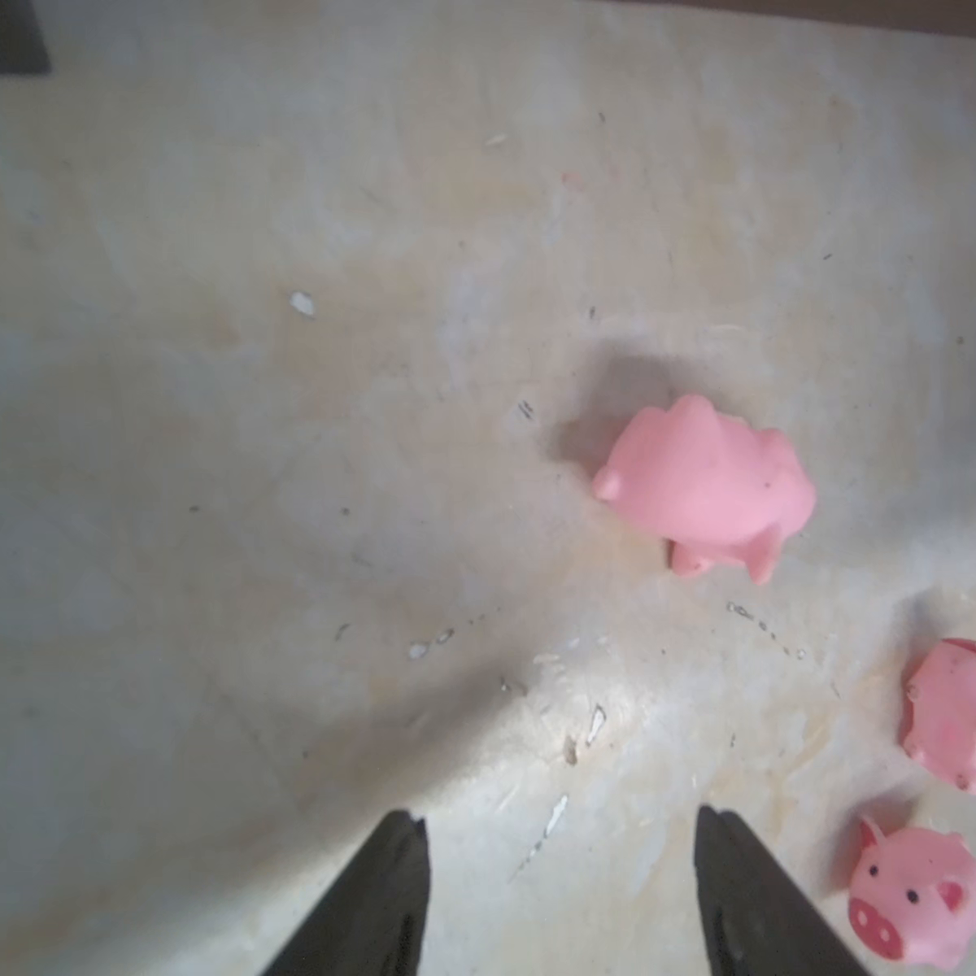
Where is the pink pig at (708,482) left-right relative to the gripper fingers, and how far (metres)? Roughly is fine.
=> 0.03 metres right
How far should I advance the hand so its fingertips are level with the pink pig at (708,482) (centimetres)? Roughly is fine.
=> Approximately 3 centimetres
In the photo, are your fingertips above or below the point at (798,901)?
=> Above
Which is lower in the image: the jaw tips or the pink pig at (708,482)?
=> The jaw tips
